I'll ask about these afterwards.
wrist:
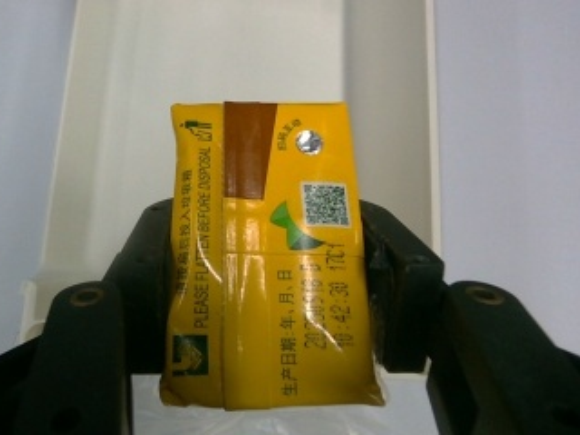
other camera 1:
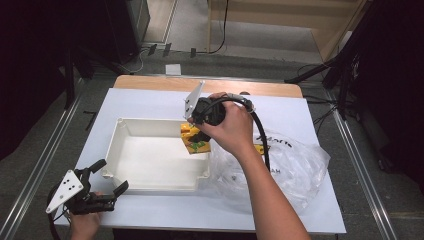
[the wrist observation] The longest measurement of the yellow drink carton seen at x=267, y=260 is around six centimetres.
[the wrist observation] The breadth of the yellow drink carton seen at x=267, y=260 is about four centimetres.
